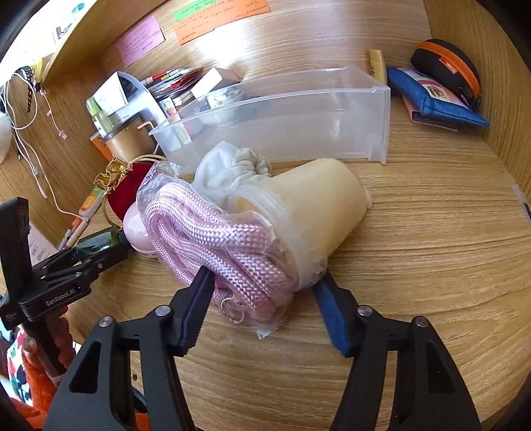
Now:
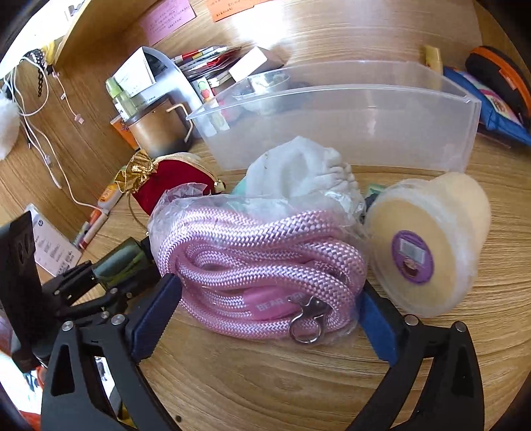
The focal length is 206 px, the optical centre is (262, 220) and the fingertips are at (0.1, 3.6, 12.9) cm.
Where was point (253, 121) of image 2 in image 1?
[210, 133]
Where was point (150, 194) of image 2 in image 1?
[128, 190]
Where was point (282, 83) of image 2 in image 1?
[236, 98]
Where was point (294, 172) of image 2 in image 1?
[214, 168]
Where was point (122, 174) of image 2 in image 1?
[102, 175]
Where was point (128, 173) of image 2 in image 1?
[109, 171]
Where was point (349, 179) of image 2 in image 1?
[261, 171]
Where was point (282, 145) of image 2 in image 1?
[211, 150]
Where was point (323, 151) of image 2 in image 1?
[236, 150]
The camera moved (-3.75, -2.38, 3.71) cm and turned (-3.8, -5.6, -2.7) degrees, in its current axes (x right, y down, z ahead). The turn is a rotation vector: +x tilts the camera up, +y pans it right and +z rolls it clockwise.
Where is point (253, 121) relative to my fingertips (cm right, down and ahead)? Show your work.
Match in image 1: (210, 133)
Lens distortion: too large to triangulate
Depth by eye: about 15.5 cm
Right of the camera: about -0.7 cm
Down from the camera: about -8.1 cm
From the fingertips = (right, down, depth) - fingertips = (-0.7, -8.1, 15.5) - (0.1, 3.6, 12.9) = (-0.8, -11.7, 2.6) cm
If I closed now, would that point be between the fingertips? no
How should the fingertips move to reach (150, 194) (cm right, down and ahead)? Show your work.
Match in image 1: (128, 190)
Lens distortion: too large to triangulate
Depth by eye: about 15.7 cm
Right of the camera: about -9.5 cm
Down from the camera: about -2.2 cm
From the fingertips = (right, down, depth) - fingertips = (-9.5, -2.2, 15.7) - (0.1, 3.6, 12.9) = (-9.6, -5.8, 2.8) cm
If I closed now, would that point be between the fingertips? no
